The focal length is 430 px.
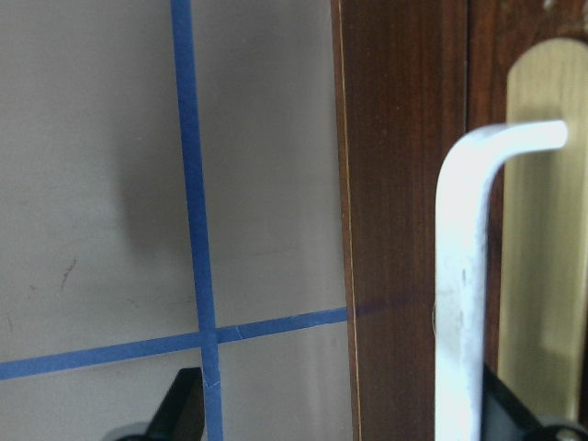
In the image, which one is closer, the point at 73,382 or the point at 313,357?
the point at 73,382

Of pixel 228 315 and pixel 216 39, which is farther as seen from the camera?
pixel 228 315

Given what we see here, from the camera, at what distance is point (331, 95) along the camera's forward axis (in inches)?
10.03

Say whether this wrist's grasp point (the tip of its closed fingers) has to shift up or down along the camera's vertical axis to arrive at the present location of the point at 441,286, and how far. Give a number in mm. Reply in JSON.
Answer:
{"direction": "up", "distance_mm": 40}

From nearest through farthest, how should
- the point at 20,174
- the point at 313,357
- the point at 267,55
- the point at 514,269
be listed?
the point at 514,269
the point at 20,174
the point at 267,55
the point at 313,357

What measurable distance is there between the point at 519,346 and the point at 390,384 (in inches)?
4.72

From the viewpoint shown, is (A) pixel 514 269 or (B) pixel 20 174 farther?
(B) pixel 20 174

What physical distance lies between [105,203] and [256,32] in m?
0.124

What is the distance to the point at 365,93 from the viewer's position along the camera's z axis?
22.1 centimetres

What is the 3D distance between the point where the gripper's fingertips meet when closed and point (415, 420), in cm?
9.3

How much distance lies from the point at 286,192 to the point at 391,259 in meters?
0.076

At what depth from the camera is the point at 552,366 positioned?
0.125 meters

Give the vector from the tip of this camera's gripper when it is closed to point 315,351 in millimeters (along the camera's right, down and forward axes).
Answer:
(0, 29, 124)

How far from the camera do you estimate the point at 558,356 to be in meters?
0.123

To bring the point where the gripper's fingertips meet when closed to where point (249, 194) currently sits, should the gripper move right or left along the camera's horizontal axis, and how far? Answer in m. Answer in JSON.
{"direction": "left", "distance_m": 0.040}

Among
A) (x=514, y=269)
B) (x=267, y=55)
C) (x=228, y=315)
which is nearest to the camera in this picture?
(x=514, y=269)

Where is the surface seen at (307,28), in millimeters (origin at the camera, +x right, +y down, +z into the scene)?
(6, -110, 243)

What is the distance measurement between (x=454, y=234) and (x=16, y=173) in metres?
0.209

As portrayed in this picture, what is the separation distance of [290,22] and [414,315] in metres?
0.172

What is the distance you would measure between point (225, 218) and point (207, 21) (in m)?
0.107

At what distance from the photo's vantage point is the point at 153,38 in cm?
22.0

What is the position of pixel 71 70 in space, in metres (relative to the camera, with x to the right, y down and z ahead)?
(-0.112, -0.075, 0.211)

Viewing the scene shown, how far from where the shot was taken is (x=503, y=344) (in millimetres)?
143

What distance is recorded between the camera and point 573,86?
107 millimetres

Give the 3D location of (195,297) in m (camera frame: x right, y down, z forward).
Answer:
(-0.060, 0.044, 0.252)

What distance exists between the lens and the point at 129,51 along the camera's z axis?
0.713 ft

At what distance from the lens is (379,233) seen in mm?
228
